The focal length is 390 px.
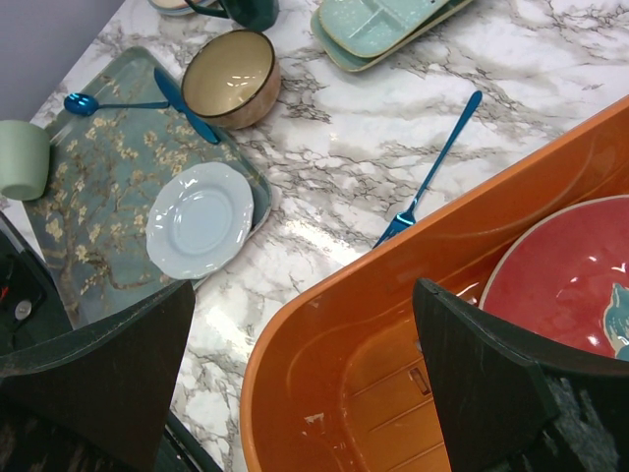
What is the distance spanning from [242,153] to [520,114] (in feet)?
1.037

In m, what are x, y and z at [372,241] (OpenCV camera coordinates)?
(0.058, 0.003, 0.406)

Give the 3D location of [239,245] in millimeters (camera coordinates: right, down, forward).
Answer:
(-86, 8, 429)

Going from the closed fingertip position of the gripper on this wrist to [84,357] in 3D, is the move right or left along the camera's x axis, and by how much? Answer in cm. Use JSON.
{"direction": "left", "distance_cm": 4.3}

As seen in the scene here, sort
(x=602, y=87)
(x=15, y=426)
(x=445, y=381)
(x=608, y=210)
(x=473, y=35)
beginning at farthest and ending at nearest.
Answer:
(x=473, y=35)
(x=602, y=87)
(x=608, y=210)
(x=445, y=381)
(x=15, y=426)

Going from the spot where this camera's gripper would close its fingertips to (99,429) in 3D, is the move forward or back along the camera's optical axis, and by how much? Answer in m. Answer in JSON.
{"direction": "back", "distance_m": 0.064}

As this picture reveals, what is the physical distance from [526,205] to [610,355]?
0.395 feet

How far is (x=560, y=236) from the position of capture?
286mm

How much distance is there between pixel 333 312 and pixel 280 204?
0.227m

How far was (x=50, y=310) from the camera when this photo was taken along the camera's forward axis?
52.4cm

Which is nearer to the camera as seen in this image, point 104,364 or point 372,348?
point 104,364

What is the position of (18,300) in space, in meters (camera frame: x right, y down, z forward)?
(-0.426, 0.089, 0.543)

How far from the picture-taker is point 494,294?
0.933 ft

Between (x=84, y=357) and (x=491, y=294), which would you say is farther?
(x=491, y=294)

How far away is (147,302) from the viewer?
11.7 centimetres

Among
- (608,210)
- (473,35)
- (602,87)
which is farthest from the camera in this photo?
(473,35)

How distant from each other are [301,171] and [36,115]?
22.37 inches

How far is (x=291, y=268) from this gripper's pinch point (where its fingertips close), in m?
0.279

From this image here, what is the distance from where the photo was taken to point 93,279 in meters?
0.514

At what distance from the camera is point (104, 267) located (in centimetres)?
51.3

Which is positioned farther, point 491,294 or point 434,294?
point 491,294

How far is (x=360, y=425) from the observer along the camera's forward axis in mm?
330

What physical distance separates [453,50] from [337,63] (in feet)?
0.448

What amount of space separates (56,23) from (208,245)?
581 millimetres

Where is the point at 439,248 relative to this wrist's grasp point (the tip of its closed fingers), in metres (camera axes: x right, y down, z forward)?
(0.086, -0.013, 0.102)

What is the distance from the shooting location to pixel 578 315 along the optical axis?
27.8cm

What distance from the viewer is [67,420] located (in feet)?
0.244
